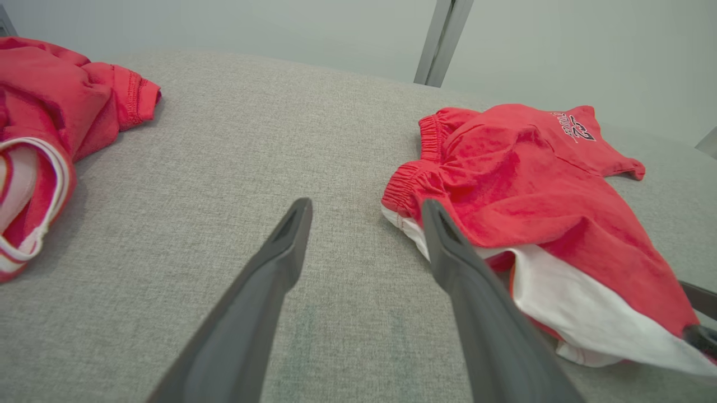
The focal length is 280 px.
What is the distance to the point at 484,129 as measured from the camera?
209 millimetres

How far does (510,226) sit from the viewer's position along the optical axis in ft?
0.515

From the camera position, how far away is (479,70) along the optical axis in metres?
0.683

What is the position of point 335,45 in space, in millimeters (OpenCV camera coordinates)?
(-56, -346, 633)

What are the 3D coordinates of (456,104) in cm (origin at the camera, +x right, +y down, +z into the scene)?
(12.8, -11.7, 36.0)

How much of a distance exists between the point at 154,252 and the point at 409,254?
5.95 inches

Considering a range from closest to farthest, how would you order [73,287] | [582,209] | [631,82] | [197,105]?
[73,287] < [582,209] < [197,105] < [631,82]

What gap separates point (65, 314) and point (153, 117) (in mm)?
156

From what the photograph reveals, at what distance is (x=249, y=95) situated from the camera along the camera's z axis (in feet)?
0.925

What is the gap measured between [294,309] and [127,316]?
0.081 m

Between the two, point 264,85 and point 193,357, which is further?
point 264,85

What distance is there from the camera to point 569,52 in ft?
2.146

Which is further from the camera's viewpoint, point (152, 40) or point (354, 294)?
point (152, 40)

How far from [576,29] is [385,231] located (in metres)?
0.776

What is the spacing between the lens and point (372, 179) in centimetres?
21.8

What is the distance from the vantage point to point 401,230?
0.186 m

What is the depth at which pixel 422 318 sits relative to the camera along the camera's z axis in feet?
0.500

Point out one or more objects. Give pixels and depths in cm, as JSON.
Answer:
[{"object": "elastic waistband", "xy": [400, 187], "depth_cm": 17.2}]
